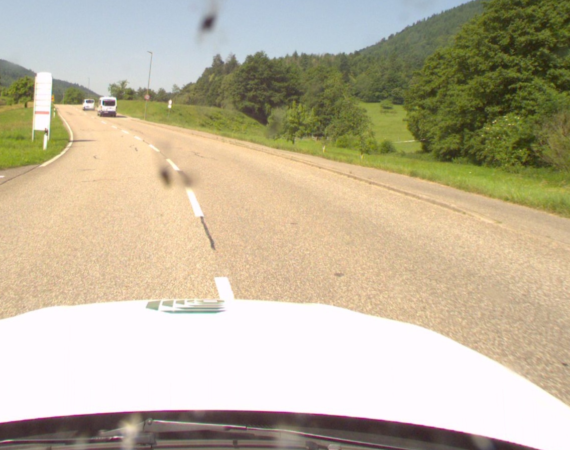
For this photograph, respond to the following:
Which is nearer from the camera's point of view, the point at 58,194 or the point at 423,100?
the point at 58,194

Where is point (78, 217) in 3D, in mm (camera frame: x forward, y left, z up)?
(7048, 3155, 54)

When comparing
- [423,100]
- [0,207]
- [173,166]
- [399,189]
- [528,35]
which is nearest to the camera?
[0,207]

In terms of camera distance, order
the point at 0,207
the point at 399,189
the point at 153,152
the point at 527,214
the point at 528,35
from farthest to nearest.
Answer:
1. the point at 528,35
2. the point at 153,152
3. the point at 399,189
4. the point at 527,214
5. the point at 0,207

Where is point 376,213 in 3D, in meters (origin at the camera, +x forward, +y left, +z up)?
(7.98, -1.29, 0.22)

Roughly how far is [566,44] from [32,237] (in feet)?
174

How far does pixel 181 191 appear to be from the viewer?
965 cm

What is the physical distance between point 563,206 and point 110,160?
1223 centimetres

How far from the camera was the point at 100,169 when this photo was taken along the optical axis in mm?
12886

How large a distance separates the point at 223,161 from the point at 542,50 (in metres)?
42.3

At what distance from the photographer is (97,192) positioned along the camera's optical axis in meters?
9.20

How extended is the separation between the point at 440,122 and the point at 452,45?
1132 cm

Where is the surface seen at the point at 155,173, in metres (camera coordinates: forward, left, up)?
(12.11, 3.36, 1.22)

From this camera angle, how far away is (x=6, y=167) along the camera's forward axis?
12.8 metres

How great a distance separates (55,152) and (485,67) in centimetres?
4502

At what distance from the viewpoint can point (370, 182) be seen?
36.8 ft

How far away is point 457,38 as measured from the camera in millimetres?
58905

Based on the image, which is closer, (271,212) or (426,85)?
(271,212)

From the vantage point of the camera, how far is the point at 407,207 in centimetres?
860

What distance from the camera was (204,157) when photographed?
653 inches

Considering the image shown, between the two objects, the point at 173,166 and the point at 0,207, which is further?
the point at 173,166

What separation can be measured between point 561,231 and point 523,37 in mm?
46701

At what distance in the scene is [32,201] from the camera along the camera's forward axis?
8088 millimetres
